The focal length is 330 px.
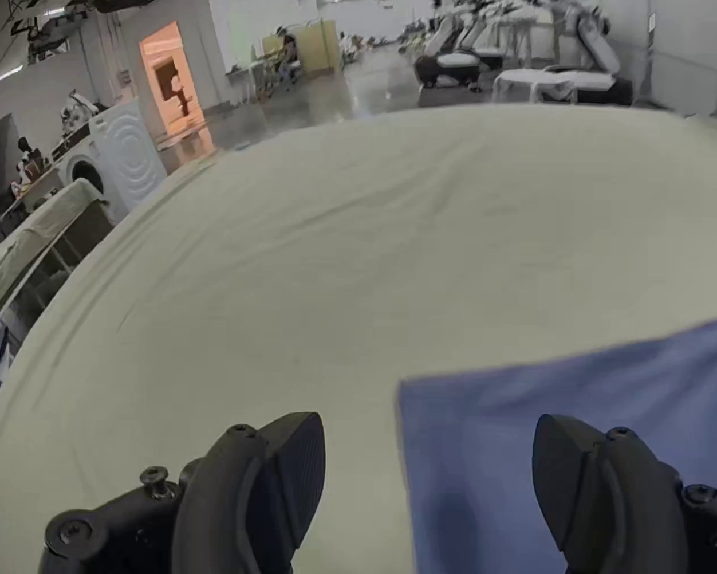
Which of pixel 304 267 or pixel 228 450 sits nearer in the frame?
pixel 228 450

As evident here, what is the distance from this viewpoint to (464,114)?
24.29 inches

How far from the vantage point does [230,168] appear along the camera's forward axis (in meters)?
0.668

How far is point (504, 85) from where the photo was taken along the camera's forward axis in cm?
110.2

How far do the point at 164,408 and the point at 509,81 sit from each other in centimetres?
147.4

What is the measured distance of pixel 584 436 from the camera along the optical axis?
0.072 meters

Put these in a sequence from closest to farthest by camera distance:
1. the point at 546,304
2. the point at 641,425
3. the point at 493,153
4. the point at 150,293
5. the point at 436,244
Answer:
1. the point at 641,425
2. the point at 546,304
3. the point at 436,244
4. the point at 150,293
5. the point at 493,153

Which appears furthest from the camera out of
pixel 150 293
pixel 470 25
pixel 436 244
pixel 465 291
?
pixel 470 25

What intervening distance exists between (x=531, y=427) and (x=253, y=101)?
731.9cm

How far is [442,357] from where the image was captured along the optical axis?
0.201 meters

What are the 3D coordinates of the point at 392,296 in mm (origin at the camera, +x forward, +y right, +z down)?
(255, 27, 7)

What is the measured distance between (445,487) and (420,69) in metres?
3.806

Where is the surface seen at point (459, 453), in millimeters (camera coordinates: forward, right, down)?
(154, 50, 90)

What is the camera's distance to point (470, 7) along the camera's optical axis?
2399 millimetres

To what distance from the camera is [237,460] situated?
0.256 feet

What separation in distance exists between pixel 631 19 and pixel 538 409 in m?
4.014

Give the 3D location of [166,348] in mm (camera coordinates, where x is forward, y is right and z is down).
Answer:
(279, -185, 58)

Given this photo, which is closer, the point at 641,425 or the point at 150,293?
the point at 641,425

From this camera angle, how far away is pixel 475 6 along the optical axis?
239.1 cm

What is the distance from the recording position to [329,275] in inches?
11.58

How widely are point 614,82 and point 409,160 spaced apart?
2297mm

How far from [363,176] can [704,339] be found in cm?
43.1

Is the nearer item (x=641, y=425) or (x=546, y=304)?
(x=641, y=425)
